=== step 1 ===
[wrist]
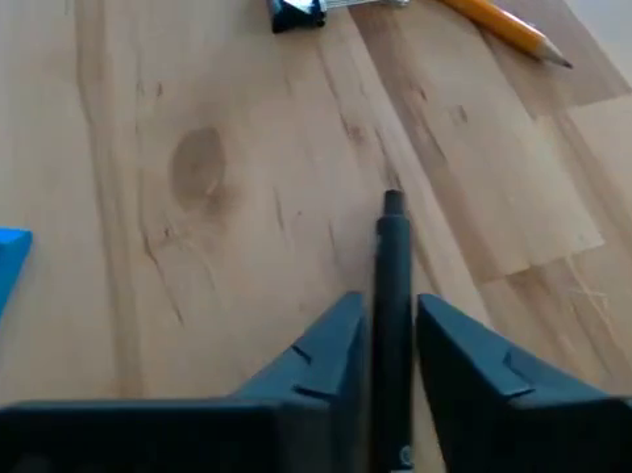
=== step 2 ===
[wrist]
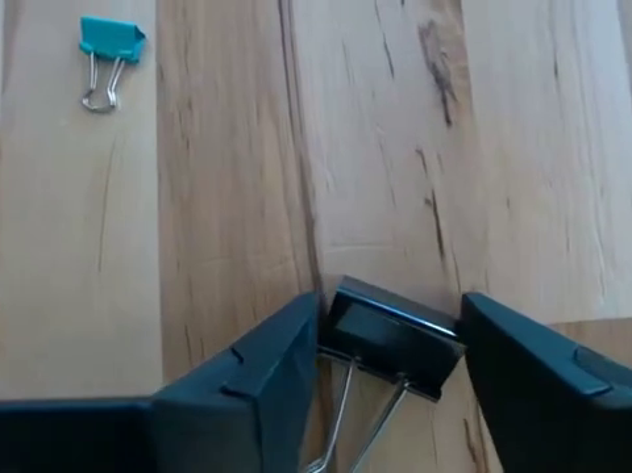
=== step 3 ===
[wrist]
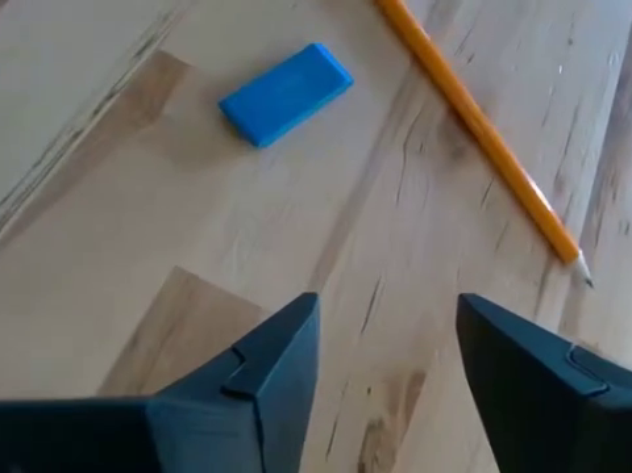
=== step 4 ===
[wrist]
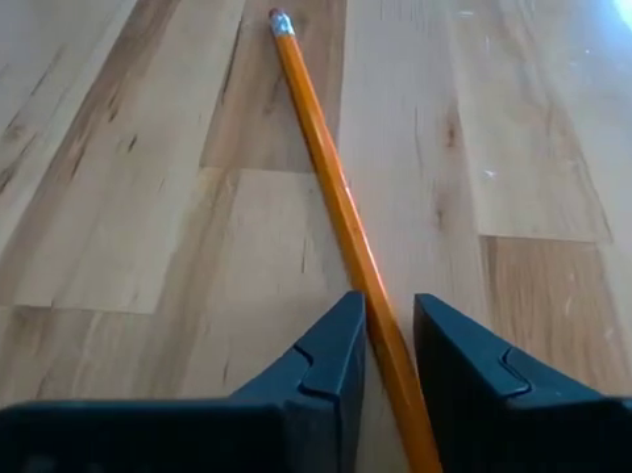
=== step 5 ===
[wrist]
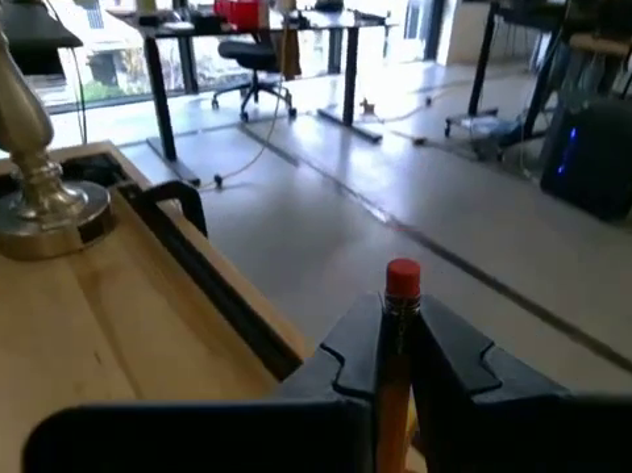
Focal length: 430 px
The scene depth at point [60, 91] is 3284 mm.
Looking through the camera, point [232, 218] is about 2156 mm away.
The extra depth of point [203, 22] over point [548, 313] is 521 mm.
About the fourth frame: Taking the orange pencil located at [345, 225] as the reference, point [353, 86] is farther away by 38 mm.
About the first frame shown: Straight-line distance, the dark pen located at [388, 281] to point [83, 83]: 120 mm.
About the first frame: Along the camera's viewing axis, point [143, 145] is 134 mm out.
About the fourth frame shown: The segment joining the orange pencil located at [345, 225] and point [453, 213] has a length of 34 mm.
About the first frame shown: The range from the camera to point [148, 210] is 123 mm.
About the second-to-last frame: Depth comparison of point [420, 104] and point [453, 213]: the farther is point [420, 104].
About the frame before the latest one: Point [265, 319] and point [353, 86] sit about 95 mm from each other.
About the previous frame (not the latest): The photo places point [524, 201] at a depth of 130 mm.
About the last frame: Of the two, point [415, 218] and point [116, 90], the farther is point [116, 90].
